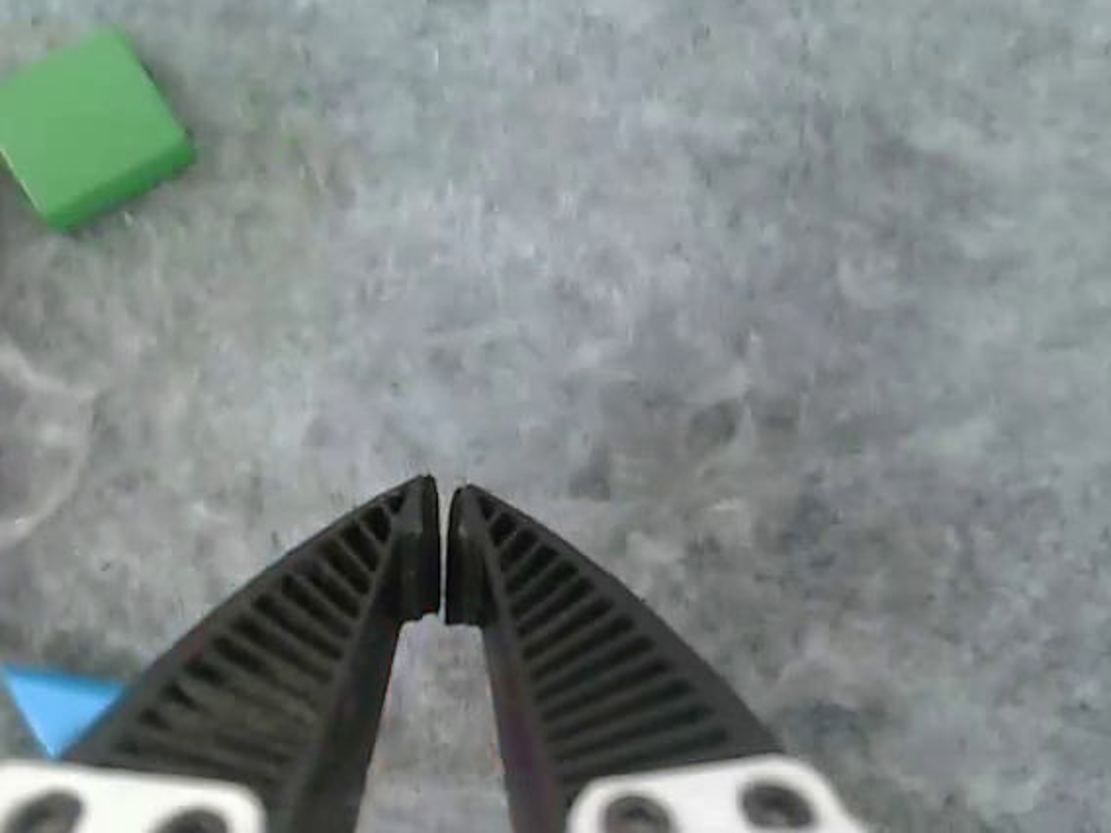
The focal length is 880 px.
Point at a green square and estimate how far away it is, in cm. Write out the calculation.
Pixel: (83, 128)
Edge pixels: (12, 167), (156, 89)
Size in pixels = √((156 − 12)² + (167 − 89)²) = 164 px
Actual size ≈ 3.5 cm
Distance from the camera = focal length × actual size ÷ size in pixels = 880 × 3.5 ÷ 164 = 18.8 cm
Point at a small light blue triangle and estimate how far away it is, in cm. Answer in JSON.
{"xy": [61, 704], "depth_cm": 16.8}
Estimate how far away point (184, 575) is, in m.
0.184
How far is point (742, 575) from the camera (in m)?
0.185
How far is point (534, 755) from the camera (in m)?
0.082
